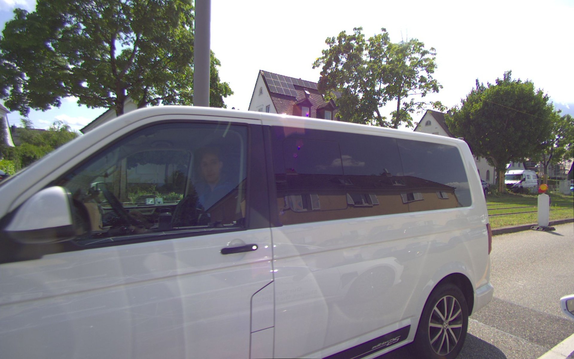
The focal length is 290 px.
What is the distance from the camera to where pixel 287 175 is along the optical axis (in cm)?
210

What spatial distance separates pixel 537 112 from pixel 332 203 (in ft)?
115

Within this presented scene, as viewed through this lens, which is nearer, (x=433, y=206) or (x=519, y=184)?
(x=433, y=206)

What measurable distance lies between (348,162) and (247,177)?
0.80m

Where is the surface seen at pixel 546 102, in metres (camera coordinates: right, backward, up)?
(23.79, -27.16, 7.00)

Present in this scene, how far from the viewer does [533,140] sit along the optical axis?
28.9 meters

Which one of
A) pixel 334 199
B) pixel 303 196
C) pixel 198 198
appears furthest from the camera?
pixel 303 196

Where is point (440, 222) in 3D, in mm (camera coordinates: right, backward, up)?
(1230, -2398, -322)

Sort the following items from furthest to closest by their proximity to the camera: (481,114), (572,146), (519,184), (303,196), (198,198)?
(572,146)
(519,184)
(481,114)
(303,196)
(198,198)

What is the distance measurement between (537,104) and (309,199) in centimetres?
3496

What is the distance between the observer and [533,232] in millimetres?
9158

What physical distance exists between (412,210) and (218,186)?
4.98ft

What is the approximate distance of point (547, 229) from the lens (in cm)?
959

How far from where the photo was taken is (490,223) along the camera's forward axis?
9.33 feet

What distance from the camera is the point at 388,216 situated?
213 centimetres

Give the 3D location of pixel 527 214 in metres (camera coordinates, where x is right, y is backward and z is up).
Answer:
(9.88, -12.22, -1.32)

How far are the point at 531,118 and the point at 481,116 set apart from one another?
4.42 metres

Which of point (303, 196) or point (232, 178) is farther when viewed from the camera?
point (303, 196)

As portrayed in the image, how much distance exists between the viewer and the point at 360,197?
6.98ft

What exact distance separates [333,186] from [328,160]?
0.90 feet

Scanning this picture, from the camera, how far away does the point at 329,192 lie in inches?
79.5

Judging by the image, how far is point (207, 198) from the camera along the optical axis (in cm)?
150

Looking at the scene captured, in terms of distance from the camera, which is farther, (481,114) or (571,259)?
(481,114)
